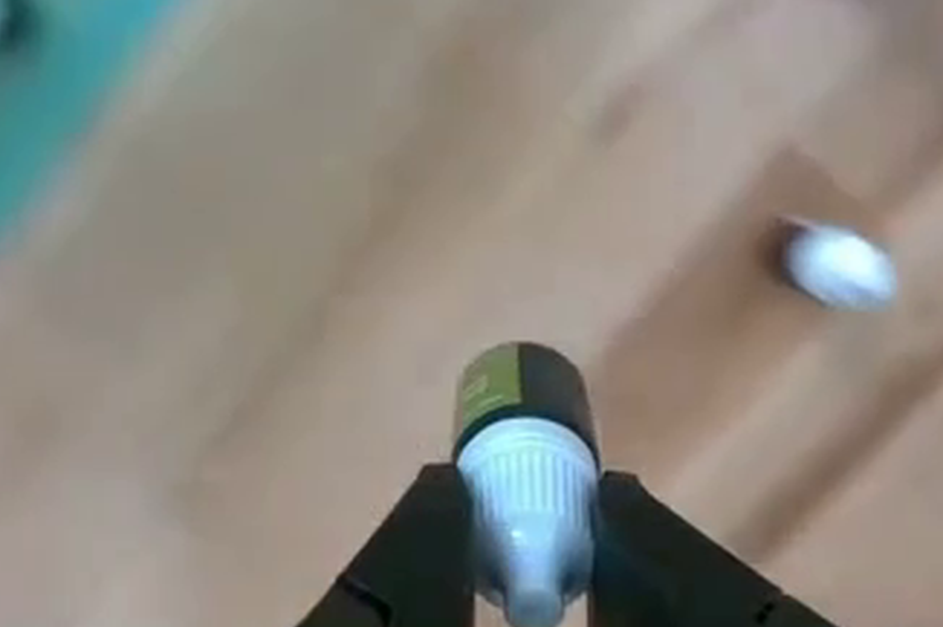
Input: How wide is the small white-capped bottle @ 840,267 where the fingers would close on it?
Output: 1.9 cm
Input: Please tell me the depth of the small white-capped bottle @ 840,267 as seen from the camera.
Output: 22.9 cm
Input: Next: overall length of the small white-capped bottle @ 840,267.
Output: 3.0 cm
